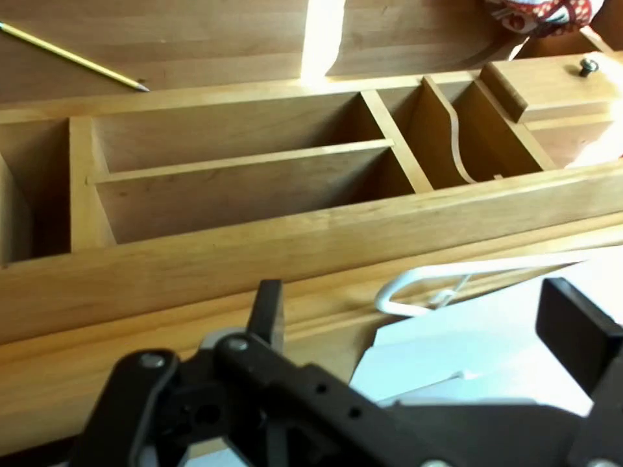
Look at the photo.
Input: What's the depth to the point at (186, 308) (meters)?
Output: approximately 0.289 meters
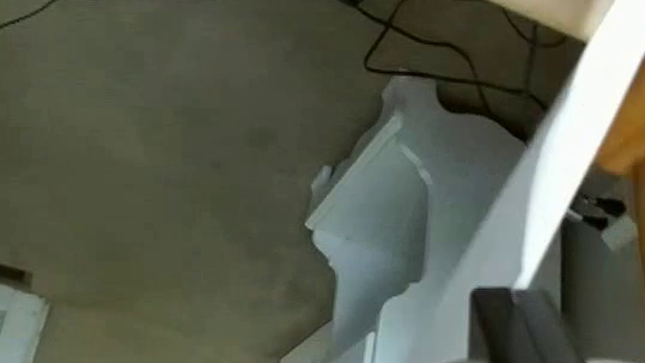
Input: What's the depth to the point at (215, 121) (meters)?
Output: approximately 1.854 meters
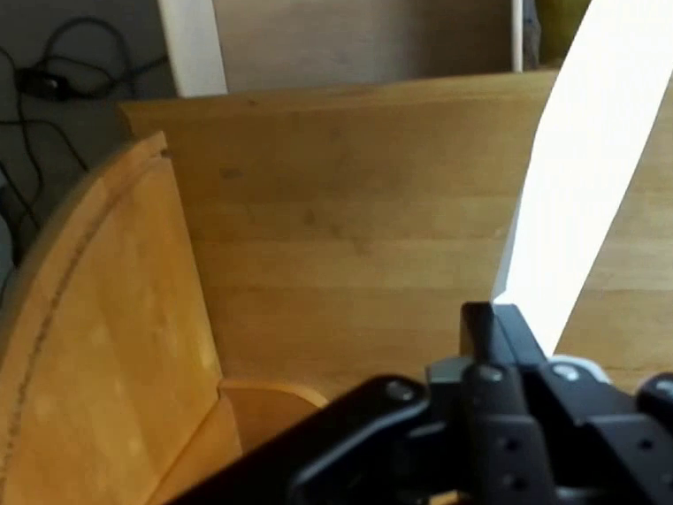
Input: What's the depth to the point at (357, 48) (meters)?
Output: approximately 0.700 meters
